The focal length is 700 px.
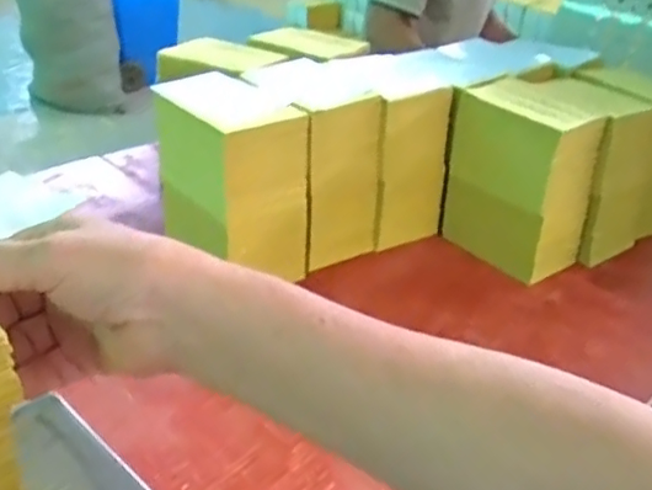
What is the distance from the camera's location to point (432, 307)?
82.5 cm

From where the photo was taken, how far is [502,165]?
2.993 feet

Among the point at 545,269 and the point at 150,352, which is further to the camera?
the point at 545,269

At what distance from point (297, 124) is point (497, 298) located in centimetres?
31.1

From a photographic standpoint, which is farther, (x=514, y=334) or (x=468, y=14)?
(x=468, y=14)

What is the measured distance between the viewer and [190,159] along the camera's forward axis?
81.6 centimetres

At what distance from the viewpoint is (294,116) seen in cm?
80.5

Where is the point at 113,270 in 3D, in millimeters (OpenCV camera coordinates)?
(-91, 11, 299)

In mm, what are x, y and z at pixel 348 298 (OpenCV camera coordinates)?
(29, 69, 899)

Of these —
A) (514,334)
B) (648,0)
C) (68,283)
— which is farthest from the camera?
(648,0)

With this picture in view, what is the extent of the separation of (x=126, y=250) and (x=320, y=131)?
1.825ft

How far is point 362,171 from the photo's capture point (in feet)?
3.00

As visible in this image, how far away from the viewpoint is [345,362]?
0.30 meters

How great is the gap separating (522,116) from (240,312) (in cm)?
66.5

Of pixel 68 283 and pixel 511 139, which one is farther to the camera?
pixel 511 139

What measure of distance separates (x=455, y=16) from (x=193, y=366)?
54.74 inches

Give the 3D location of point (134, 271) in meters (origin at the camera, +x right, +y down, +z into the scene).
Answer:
(-0.082, 0.011, 0.300)

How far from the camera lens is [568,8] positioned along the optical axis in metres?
1.26

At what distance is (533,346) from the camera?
785mm

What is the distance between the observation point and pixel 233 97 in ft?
2.72

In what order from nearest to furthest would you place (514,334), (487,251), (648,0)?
(514,334) → (487,251) → (648,0)

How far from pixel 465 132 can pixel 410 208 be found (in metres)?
0.15

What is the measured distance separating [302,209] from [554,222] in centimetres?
36.0
